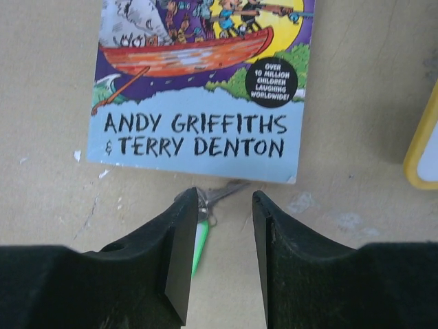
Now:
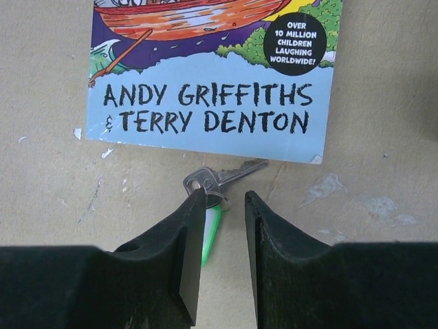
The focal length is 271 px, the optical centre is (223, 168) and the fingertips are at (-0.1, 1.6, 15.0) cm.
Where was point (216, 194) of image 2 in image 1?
[204, 210]
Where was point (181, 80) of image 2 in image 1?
[174, 110]
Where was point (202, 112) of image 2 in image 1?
[192, 138]
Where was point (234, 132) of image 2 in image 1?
[220, 156]
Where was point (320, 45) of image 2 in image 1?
[293, 84]
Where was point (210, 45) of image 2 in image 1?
[199, 81]
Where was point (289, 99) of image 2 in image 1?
[267, 128]
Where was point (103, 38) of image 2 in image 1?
[106, 73]
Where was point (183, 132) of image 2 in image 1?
[176, 156]
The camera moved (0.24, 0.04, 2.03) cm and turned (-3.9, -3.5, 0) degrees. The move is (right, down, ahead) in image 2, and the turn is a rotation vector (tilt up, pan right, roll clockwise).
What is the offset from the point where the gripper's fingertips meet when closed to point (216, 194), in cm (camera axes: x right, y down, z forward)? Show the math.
In image 1: (204, 210)
Lens distortion: small
Corrected for the turn = (204, 210) rotated by (3.9, 3.5, 0) degrees = (221, 191)
Disparity in x = 221 - 216 = 5 px, too small to triangulate
Estimated depth: about 16.7 cm
Right of the camera = (x - centre x) * depth / focal length = (216 - 223) * 16.7 / 271 = -0.4 cm
Down from the camera = (y - centre y) * depth / focal length = (194 - 168) * 16.7 / 271 = 1.6 cm
From the fingertips = (right, down, depth) - fingertips = (-0.4, 1.6, 16.7) - (-0.1, 1.6, 15.0) = (-0.3, 0.0, 1.7) cm
Between the fingers? maybe
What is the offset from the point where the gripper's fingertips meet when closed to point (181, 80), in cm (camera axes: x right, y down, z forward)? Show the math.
In image 1: (174, 110)
Lens distortion: small
Corrected for the turn = (174, 110) rotated by (3.9, 3.5, 0) degrees = (190, 91)
Disparity in y = 91 - 80 = 11 px
Pixels from centre = 91 - 168 = -77 px
Depth = (focal length * move down - pixels from centre * move ahead) / disparity = (271 * 0.04 - (-77) * 2.03) / 11 = (10.84 - (-156.31)) / 11 = 167.15 / 11 = 15.2 cm
Right of the camera = (x - centre x) * depth / focal length = (181 - 223) * 15.2 / 271 = -2.4 cm
Down from the camera = (y - centre y) * depth / focal length = (80 - 168) * 15.2 / 271 = -4.9 cm
From the fingertips = (right, down, depth) - fingertips = (-2.4, -4.9, 15.2) - (-0.1, 1.6, 15.0) = (-2.3, -6.5, 0.2) cm
Between the fingers? no
